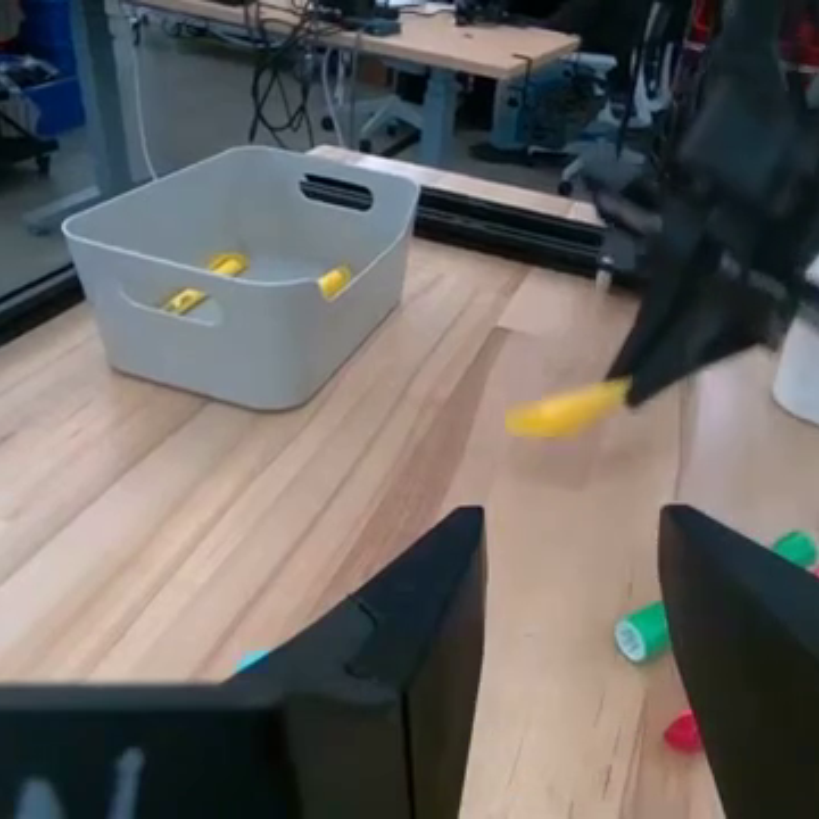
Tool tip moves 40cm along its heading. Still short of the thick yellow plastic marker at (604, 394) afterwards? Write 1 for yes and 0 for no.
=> 0
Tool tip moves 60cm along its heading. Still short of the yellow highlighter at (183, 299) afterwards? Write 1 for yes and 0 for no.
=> 0
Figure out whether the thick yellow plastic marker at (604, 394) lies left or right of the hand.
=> Right.
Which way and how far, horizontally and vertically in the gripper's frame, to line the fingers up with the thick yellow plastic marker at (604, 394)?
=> Right: 3.4cm, then down: 5.7cm.
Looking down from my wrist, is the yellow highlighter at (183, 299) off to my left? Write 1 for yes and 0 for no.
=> 1
